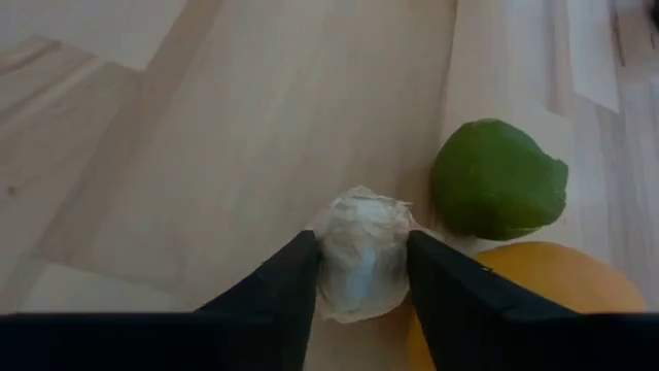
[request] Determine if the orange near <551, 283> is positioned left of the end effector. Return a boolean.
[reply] false
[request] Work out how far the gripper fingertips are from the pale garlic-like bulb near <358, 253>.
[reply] About 1.1 centimeters.
